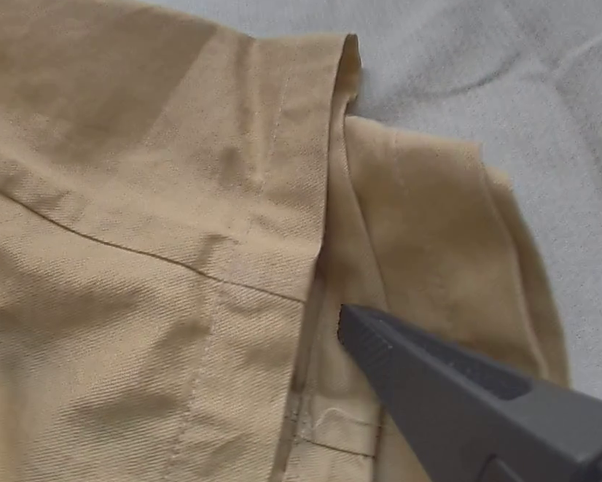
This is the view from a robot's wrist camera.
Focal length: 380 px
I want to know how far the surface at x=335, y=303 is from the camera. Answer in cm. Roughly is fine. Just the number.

11

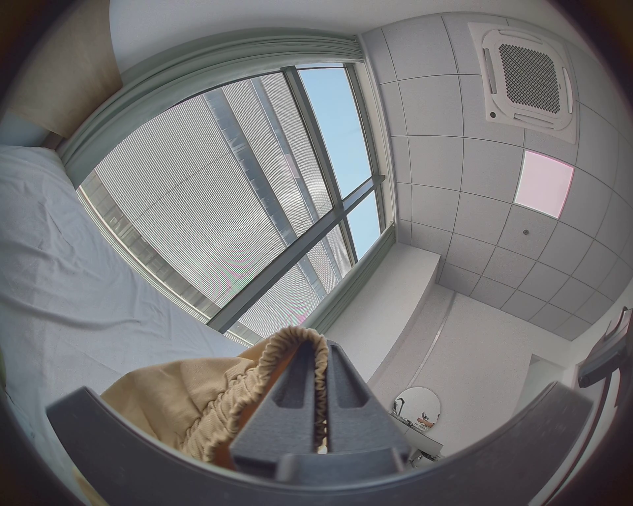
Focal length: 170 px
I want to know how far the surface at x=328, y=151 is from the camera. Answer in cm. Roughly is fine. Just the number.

157

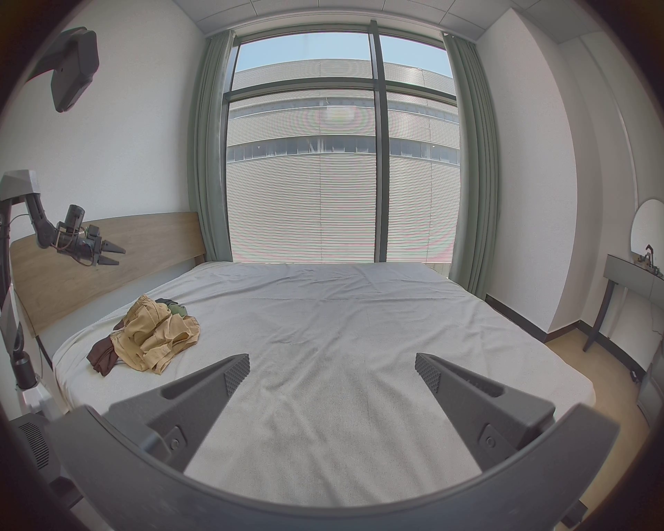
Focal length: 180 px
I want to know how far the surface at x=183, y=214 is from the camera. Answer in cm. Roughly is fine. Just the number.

118

